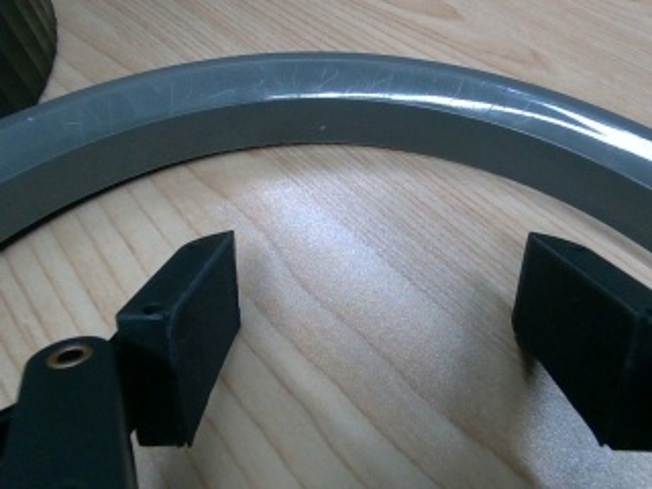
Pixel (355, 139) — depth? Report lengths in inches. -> I'd estimate 5.1 inches.
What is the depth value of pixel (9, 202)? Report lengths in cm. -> Around 11.1 centimeters.
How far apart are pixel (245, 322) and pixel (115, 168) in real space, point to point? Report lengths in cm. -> 5.6 centimeters or so.
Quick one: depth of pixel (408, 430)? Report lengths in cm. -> 9.4 centimeters.
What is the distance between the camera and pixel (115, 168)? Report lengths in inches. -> Depth: 4.7 inches.
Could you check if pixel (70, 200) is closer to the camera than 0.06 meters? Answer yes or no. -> no
